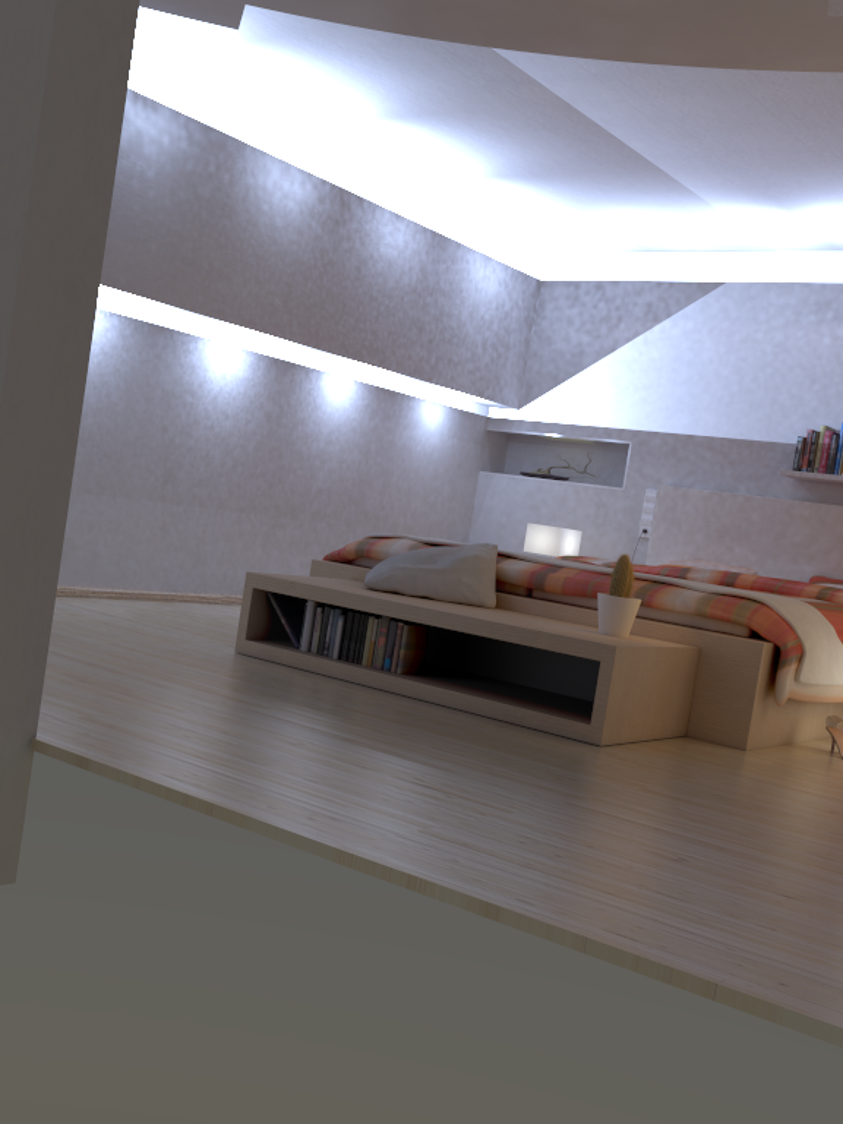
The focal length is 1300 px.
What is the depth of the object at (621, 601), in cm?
432.4
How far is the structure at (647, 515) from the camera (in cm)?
771.8
